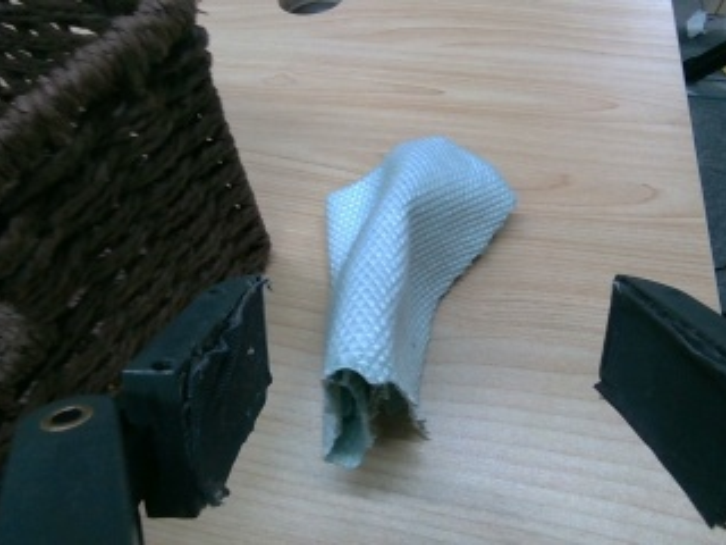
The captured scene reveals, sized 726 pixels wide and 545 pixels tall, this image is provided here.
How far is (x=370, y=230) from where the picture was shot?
18.7cm

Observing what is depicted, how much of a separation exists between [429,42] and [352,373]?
0.244 meters

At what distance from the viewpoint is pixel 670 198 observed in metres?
0.230

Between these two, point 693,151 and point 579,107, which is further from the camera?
point 579,107

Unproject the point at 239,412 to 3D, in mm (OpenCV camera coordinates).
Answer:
(-21, 24, 85)

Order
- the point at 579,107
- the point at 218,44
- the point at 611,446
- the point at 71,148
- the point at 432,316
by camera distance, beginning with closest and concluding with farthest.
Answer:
the point at 71,148
the point at 611,446
the point at 432,316
the point at 579,107
the point at 218,44

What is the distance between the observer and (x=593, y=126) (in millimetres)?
262

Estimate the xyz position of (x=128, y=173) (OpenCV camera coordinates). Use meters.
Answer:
(-0.069, -0.029, 0.150)

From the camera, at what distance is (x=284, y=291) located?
226 mm

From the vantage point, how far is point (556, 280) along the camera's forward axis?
0.213m

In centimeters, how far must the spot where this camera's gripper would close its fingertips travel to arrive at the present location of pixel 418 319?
8.9

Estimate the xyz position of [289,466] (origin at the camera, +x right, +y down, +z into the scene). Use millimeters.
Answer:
(-27, 72, 184)

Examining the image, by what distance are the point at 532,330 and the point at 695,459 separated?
13.3 cm

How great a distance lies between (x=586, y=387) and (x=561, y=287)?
4.5cm

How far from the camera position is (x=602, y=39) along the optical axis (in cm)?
30.2

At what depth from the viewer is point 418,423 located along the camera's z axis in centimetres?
18.0

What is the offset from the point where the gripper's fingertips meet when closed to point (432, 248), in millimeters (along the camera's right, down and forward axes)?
(13, -16, 91)

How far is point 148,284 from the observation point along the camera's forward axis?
170 mm

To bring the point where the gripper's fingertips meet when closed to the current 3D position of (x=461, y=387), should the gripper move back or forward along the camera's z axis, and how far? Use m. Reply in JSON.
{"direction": "forward", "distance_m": 0.081}

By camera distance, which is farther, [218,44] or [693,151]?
[218,44]

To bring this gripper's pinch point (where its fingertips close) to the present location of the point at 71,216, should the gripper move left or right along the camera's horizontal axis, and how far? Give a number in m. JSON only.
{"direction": "left", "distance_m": 0.094}

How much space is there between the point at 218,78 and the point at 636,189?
0.840 ft

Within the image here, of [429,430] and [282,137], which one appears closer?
[429,430]

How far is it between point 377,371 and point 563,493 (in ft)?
0.266

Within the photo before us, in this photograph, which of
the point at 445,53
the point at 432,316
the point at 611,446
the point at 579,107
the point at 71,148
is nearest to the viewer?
the point at 71,148

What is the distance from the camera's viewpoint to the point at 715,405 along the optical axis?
0.216 ft

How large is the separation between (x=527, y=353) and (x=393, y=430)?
62 millimetres
